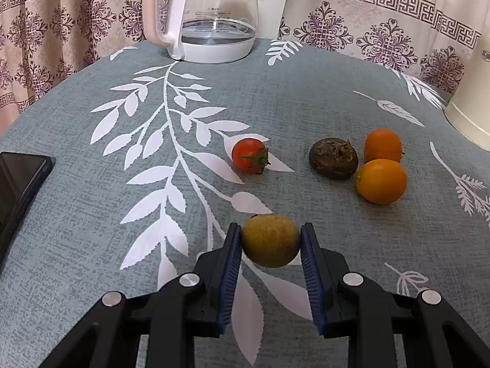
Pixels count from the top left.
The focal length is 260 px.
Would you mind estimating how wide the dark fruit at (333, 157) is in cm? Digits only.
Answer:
4
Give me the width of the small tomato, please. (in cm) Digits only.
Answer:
3
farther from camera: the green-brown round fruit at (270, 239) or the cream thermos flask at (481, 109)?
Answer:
cream thermos flask
